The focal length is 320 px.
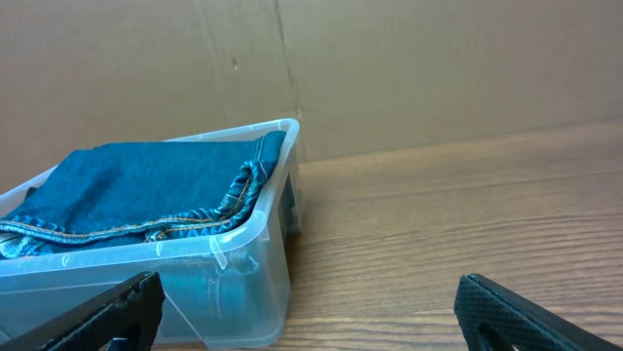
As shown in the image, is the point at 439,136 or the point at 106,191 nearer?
the point at 106,191

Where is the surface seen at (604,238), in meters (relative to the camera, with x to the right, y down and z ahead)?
(0.299, 0.065, 0.316)

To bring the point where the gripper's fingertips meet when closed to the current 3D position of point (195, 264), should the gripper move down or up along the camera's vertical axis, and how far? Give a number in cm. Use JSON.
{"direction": "down", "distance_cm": 3.3}

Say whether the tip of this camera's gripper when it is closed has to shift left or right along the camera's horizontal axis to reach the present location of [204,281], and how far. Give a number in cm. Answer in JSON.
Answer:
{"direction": "left", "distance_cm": 8.1}

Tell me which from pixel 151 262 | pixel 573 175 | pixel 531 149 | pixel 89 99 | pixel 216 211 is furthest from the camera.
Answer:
pixel 89 99

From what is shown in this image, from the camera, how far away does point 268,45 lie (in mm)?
561

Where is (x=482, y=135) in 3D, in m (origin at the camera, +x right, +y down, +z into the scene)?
(0.322, -0.073, 0.583)

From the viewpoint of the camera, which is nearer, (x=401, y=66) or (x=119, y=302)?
(x=119, y=302)

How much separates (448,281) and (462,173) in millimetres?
227

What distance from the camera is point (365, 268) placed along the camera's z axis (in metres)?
0.349

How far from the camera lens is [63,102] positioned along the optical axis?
0.653 m

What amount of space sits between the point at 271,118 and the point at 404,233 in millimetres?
350

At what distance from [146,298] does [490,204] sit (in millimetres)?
420

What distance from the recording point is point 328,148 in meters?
0.630

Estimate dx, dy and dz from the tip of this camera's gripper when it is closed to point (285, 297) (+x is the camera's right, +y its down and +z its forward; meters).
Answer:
(-0.023, 0.089, 0.221)

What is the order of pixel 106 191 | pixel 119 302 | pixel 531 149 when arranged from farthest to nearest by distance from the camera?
1. pixel 531 149
2. pixel 106 191
3. pixel 119 302

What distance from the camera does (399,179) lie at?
502mm

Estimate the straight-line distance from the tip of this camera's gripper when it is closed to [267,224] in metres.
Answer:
0.147

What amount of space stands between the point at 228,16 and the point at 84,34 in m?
0.284

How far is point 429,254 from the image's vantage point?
0.347 m

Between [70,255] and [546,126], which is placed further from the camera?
[546,126]

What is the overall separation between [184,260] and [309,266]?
0.577ft

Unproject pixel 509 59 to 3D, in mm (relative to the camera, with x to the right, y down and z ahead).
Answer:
(338, -192, 527)

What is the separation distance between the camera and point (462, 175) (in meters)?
0.475

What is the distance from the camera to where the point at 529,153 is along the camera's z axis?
0.492 m

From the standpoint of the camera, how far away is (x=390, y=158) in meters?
0.576

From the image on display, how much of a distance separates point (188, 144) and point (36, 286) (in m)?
0.235
